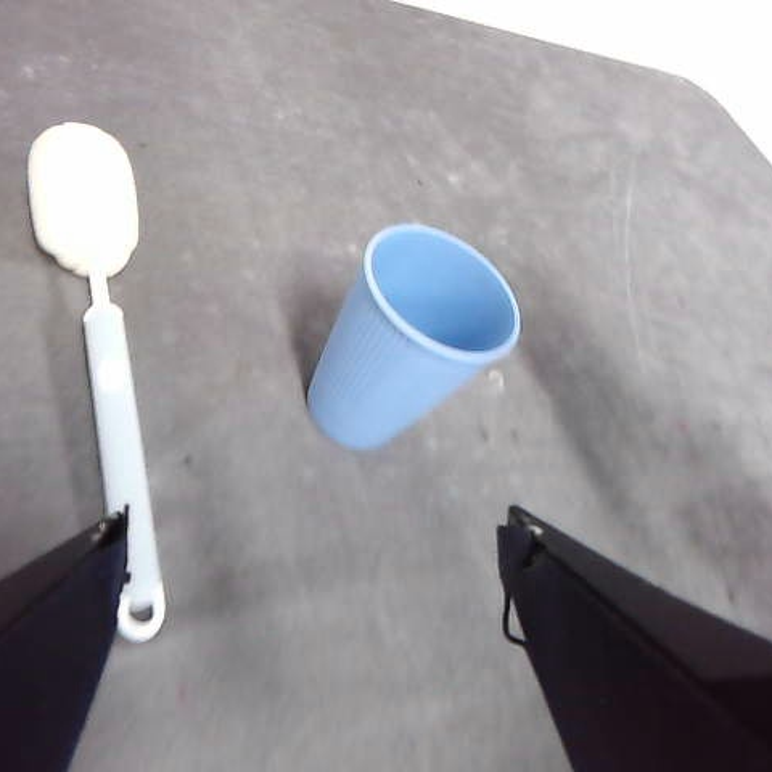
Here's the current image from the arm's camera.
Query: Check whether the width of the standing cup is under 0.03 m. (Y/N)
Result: N.
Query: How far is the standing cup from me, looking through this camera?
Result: About 0.316 m.
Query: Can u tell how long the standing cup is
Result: About 0.120 m.
